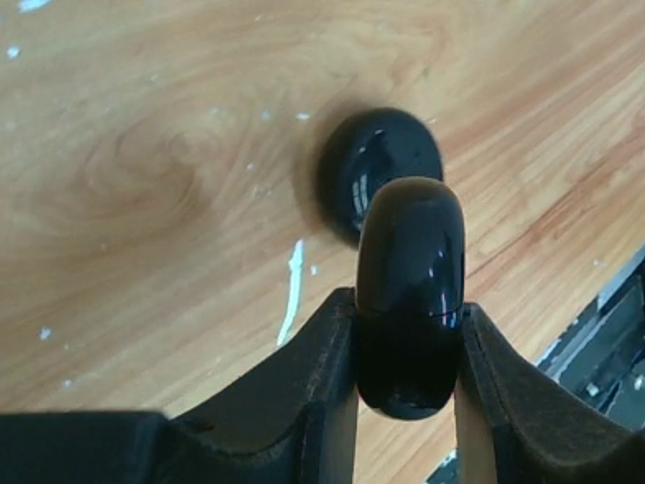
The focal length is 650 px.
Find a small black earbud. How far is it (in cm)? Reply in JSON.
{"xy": [410, 249], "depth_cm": 11.5}
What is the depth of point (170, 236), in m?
0.17
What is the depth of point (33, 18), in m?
0.14
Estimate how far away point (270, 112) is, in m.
0.19
